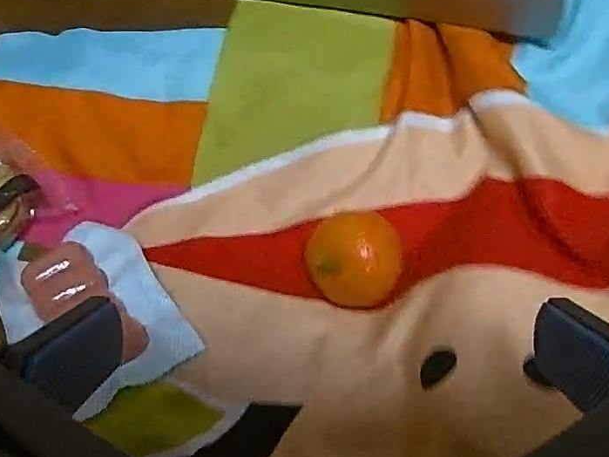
Which way in the image should the sausage pack be dragged so it ends up nearer the small orange @ column 354, row 257, left or right?
[1] right
[2] left
Answer: [1]
If a finger tracing straight across the picture must touch the small orange @ column 354, row 257 before the sausage pack, does it start from the right or left?
[1] right
[2] left
Answer: [1]
